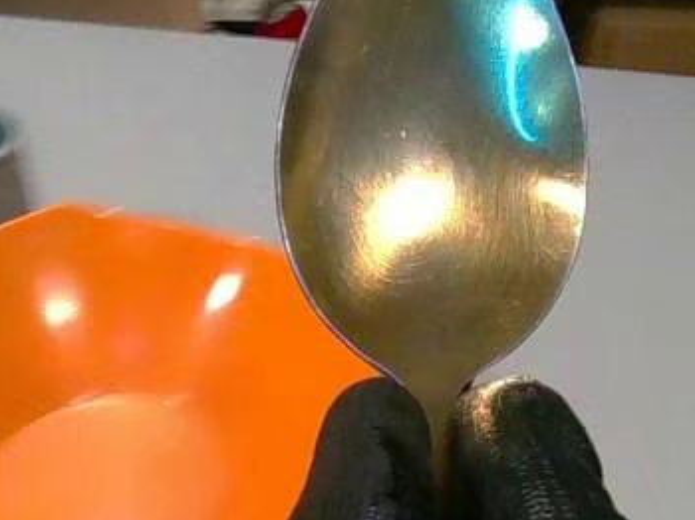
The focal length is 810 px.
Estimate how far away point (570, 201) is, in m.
0.12
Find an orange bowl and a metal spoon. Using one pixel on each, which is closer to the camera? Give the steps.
Orange bowl: at (44, 443), depth ≈ 27.6 cm
Metal spoon: at (435, 163), depth ≈ 11.5 cm
Depths: 11.5 < 27.6
Answer: metal spoon
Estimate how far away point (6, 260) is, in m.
0.29
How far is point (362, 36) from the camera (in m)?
0.11
